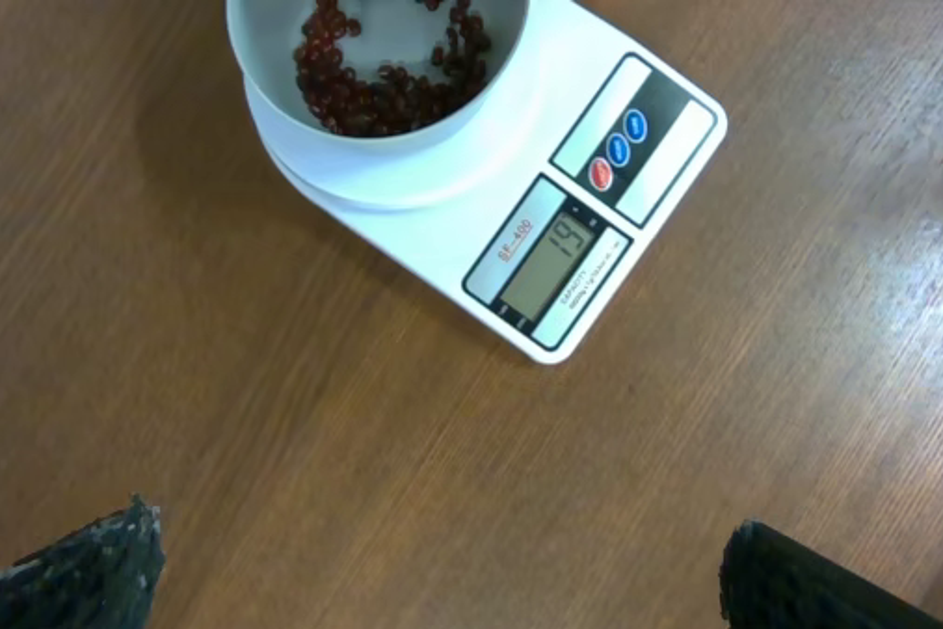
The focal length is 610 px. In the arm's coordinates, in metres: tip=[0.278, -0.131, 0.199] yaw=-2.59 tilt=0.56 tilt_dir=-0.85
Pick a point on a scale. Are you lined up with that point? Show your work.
Scale: pixel (517, 211)
Where the gripper would land: (492, 444)
Offset right in the image ≈ 0.013 m
Offset up in the image ≈ 0.112 m
Image right, in the arm's axes = (cos(yaw), sin(yaw)) = (cos(-2.59), sin(-2.59)) = (-0.852, -0.524)
Image up, in the arm's axes = (-sin(yaw), cos(yaw)) = (0.524, -0.852)
Move = offset right · image right + offset up · image up = 0.013 · (-0.852, -0.524) + 0.112 · (0.524, -0.852) = (0.048, -0.102) m
New position = tip + move = (0.278, -0.131) + (0.048, -0.102) = (0.326, -0.233) m
Distance to move = √(0.048² + (-0.102)²) = 0.113 m
Lined up (within 0.02 m)? 0.113 ≥ 0.02, so no
